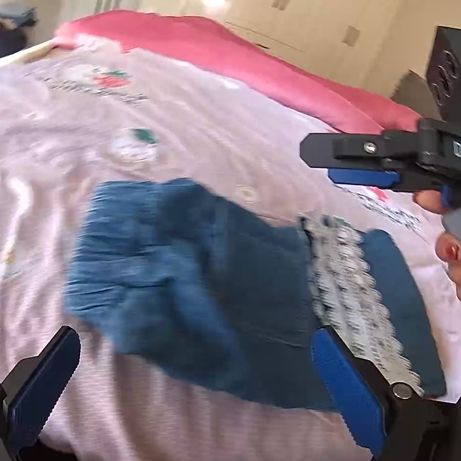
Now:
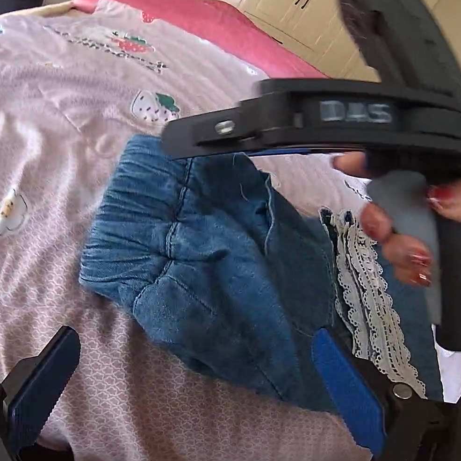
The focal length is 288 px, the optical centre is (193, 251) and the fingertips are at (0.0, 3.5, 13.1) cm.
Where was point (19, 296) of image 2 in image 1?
[24, 326]
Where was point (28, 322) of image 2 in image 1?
[33, 346]
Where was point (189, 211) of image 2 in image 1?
[149, 244]
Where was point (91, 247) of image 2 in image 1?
[72, 283]
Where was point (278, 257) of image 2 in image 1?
[235, 272]
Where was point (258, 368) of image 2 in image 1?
[217, 372]
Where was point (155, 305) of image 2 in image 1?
[119, 326]
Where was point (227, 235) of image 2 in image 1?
[177, 262]
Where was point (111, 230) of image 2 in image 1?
[84, 269]
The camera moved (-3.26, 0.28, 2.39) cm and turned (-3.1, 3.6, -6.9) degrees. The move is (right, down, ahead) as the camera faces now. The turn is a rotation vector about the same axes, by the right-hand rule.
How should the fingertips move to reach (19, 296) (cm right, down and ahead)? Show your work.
Same point in image 1: (24, 326)
Lens distortion: too large to triangulate
Estimated depth ~ 12.4 cm
Right of the camera ~ -8.7 cm
Down from the camera ~ 2.2 cm
Offset = (right, down, depth) - fingertips = (-8.7, 2.2, 12.4) - (0.0, 3.5, 13.1) = (-8.7, -1.3, -0.7) cm
Between the fingers? no
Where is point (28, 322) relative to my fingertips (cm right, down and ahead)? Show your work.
Same point in image 1: (33, 346)
Lens distortion: too large to triangulate
Estimated depth ~ 12.1 cm
Right of the camera ~ -8.1 cm
Down from the camera ~ 3.5 cm
Offset = (right, down, depth) - fingertips = (-8.1, 3.5, 12.1) - (0.0, 3.5, 13.1) = (-8.1, 0.0, -1.0) cm
Between the fingers? no
